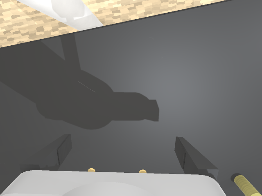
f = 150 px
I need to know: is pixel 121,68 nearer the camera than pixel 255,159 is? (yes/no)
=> Yes.
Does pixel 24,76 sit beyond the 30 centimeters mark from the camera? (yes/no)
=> No.
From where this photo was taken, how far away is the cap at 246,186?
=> 21.4 centimeters.
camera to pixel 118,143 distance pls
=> 21.8 centimeters.
